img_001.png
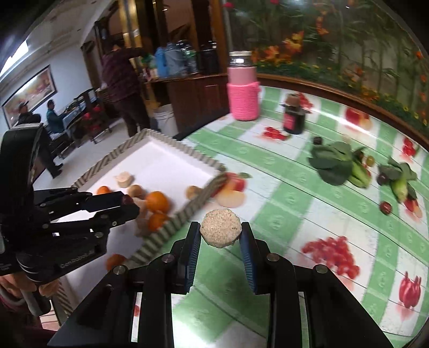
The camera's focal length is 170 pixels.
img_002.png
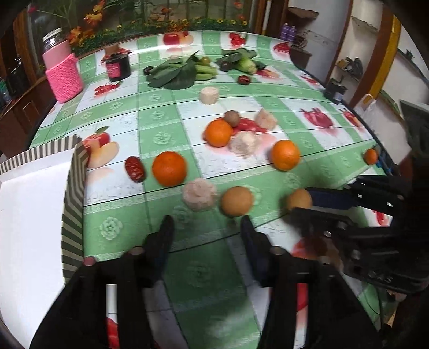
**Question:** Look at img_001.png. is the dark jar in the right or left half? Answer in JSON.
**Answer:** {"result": "right"}

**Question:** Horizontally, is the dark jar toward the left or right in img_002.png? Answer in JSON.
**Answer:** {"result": "left"}

